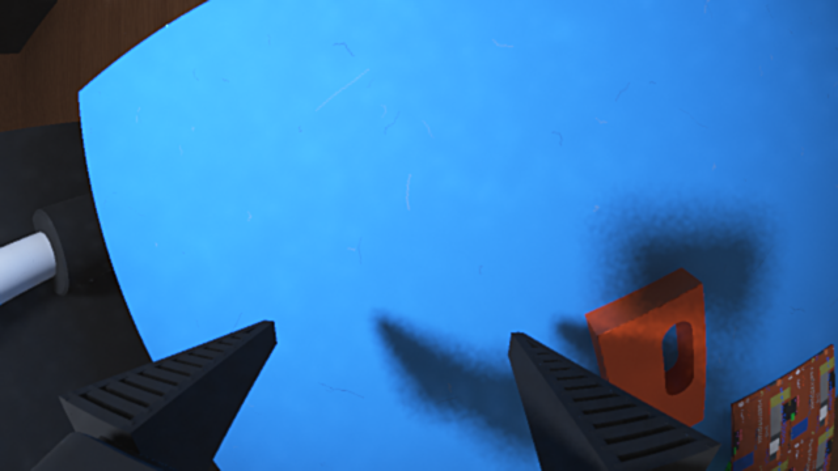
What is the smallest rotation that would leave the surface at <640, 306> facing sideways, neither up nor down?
1°
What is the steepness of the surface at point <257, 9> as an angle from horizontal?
0°
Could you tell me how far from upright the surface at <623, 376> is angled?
90°
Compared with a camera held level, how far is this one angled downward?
72°
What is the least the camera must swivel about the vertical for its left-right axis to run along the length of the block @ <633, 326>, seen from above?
64°
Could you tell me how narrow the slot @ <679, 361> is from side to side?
21 mm
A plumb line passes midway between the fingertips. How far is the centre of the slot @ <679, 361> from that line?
158 mm
